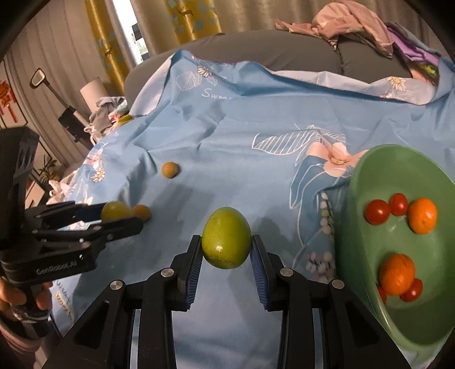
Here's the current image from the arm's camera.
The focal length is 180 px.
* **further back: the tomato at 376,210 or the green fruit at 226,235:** The tomato.
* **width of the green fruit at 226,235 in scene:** 31 millimetres.
